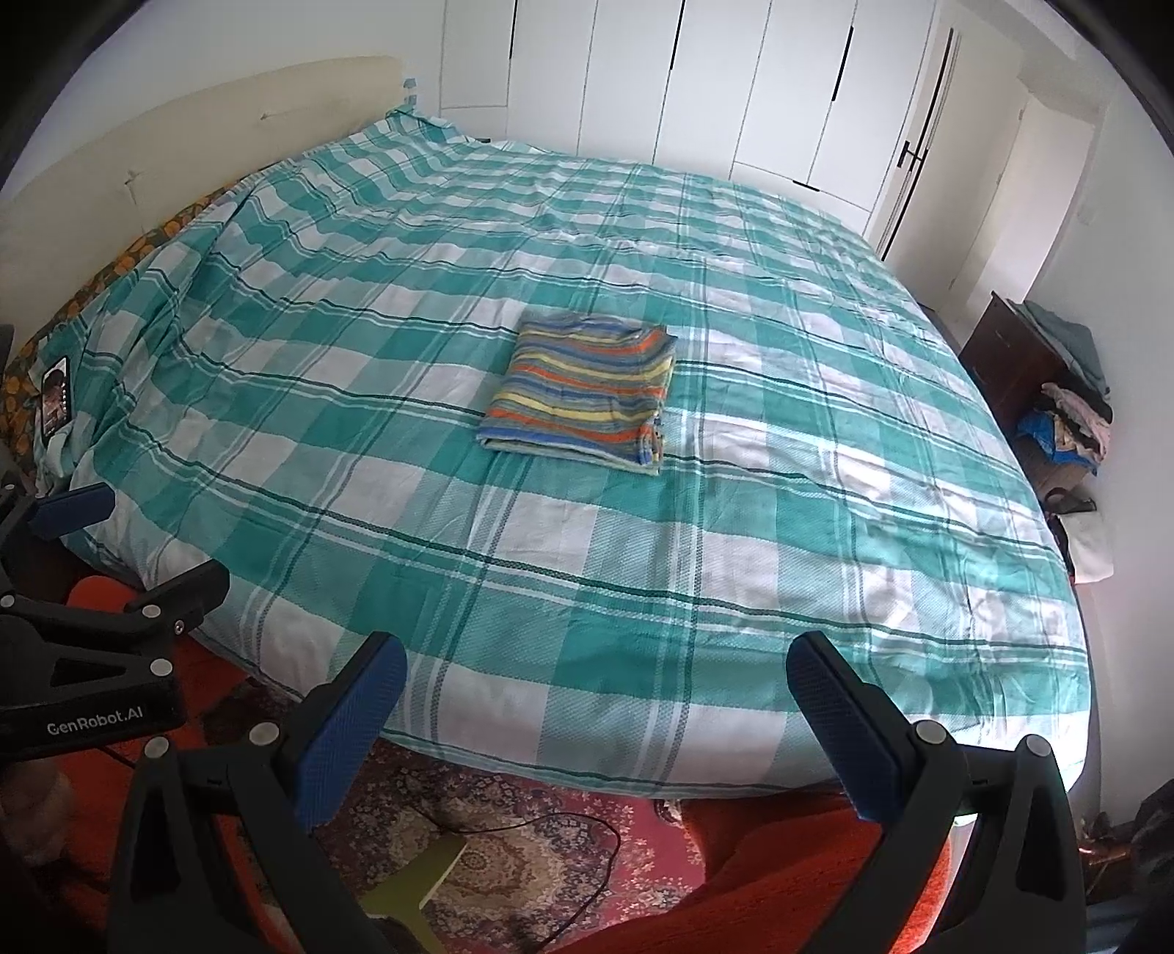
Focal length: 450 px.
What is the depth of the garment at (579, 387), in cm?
51.8
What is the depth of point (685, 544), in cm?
39.8
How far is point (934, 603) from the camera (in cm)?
38.2
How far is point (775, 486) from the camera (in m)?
0.452
